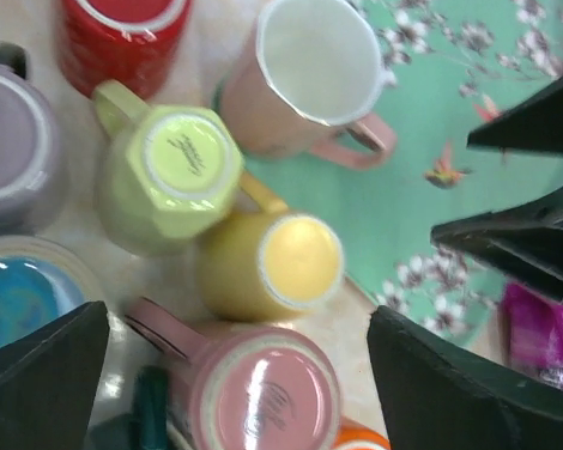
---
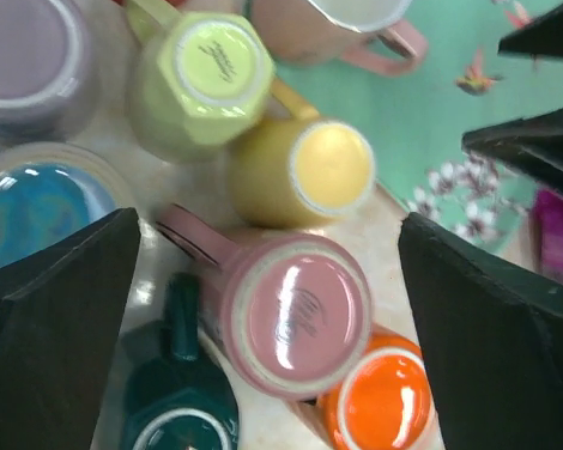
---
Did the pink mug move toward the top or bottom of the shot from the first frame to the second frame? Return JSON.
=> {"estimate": "top"}
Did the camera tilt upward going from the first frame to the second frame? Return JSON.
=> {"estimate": "no"}
